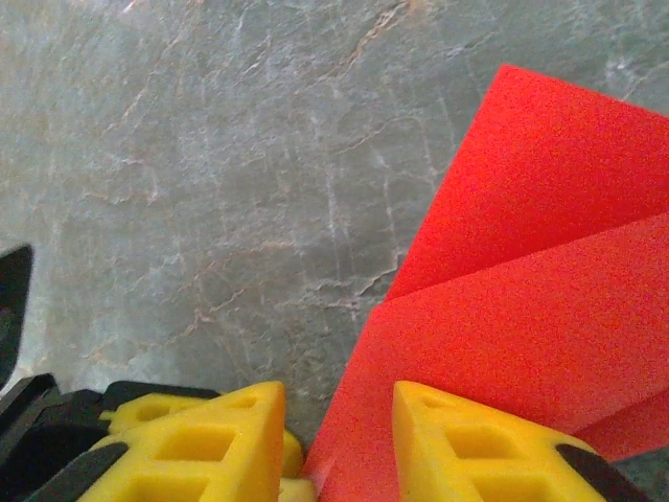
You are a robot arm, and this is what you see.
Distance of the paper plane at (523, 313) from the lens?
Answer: About 3.3 in from the camera.
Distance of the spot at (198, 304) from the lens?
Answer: About 7.1 in from the camera.
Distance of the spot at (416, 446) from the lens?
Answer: About 2.7 in from the camera.
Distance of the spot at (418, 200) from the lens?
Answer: About 4.3 in from the camera.
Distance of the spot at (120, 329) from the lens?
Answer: About 9.1 in from the camera.
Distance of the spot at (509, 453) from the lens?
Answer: About 2.6 in from the camera.
